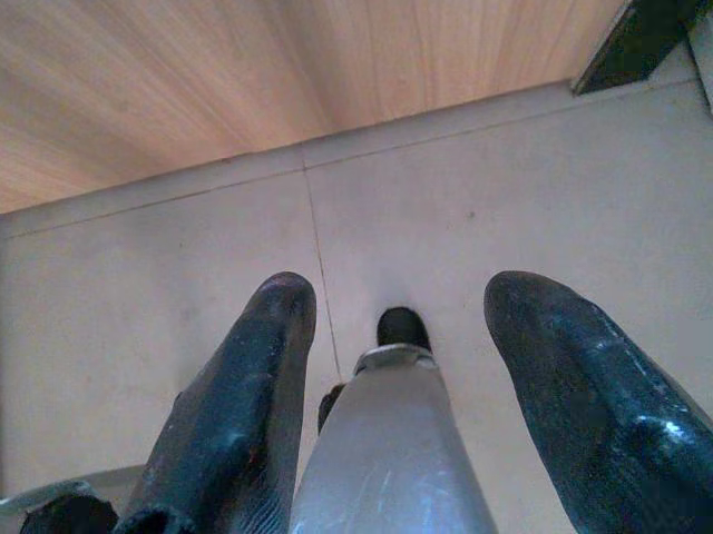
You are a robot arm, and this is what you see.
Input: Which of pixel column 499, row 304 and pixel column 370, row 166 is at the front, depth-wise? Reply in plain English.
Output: Pixel column 499, row 304.
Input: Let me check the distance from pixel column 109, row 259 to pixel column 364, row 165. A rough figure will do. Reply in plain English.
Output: ~44 cm
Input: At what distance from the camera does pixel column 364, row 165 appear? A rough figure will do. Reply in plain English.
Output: Estimated at 68 cm.
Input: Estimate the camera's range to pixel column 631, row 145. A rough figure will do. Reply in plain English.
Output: Close to 62 cm.
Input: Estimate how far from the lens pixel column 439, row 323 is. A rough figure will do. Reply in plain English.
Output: Pixel column 439, row 323 sits about 64 cm away.
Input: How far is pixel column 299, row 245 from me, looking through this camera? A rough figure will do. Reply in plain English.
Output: 68 cm or so.
